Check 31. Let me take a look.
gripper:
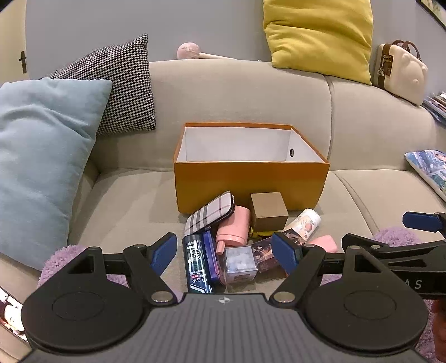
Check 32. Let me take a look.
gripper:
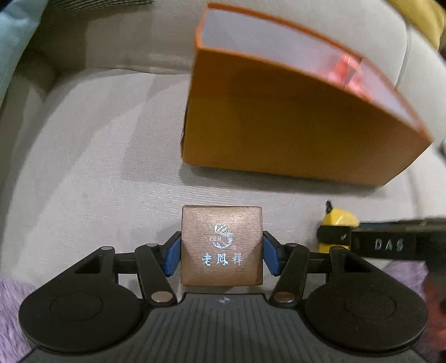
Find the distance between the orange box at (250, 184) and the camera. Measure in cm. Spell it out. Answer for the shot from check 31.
Thirty-seven centimetres

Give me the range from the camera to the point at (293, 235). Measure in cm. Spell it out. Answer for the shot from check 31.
Thirty-three centimetres

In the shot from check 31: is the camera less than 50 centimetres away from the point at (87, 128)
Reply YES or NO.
YES

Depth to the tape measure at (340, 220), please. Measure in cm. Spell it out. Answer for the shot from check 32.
Seventeen centimetres

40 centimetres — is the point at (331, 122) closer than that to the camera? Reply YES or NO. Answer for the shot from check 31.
NO

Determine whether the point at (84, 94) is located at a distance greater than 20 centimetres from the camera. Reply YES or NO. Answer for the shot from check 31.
YES

